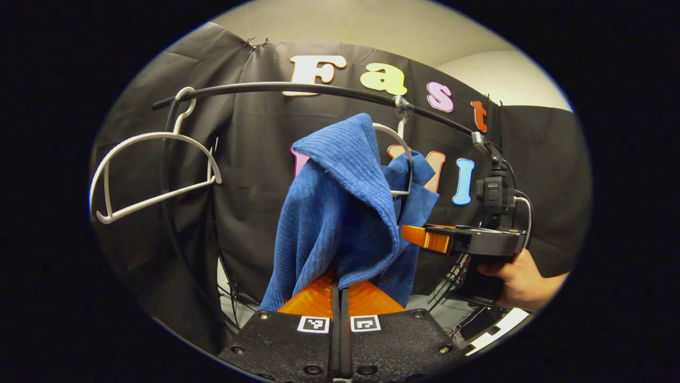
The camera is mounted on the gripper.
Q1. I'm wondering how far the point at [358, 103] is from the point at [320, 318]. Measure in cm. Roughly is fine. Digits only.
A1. 76

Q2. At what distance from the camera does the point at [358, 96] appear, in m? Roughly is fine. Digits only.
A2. 0.21

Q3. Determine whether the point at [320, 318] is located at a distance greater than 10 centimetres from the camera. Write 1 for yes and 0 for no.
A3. 0

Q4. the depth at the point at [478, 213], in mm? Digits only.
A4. 823

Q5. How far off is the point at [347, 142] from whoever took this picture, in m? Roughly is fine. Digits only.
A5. 0.12

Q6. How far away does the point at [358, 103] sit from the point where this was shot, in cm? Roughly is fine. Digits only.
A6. 62

